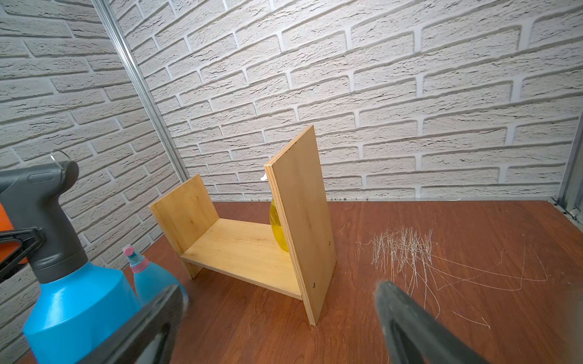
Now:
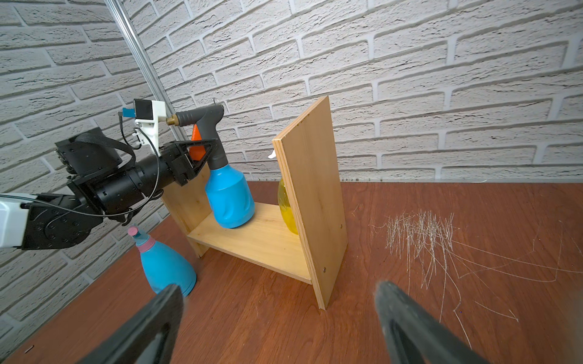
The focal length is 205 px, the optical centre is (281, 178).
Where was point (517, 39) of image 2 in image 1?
[472, 78]
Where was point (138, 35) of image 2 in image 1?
[138, 65]
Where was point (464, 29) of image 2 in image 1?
[428, 69]
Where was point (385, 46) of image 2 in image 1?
[364, 81]
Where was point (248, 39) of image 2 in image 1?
[242, 72]
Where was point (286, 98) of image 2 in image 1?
[277, 124]
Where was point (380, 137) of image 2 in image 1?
[364, 159]
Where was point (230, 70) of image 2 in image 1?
[224, 98]
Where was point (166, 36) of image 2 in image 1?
[165, 67]
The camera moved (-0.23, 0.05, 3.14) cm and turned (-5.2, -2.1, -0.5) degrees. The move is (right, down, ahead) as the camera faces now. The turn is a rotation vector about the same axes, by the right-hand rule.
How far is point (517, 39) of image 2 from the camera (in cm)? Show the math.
Same point in image 1: (472, 78)
Lens distortion: small, but non-square pixels can throw off triangulation
Depth by eye ≈ 38.0 cm
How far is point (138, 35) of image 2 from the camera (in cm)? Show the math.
Same point in image 1: (138, 65)
Lens distortion: small, but non-square pixels can throw off triangulation
Depth by eye ≈ 75.9 cm
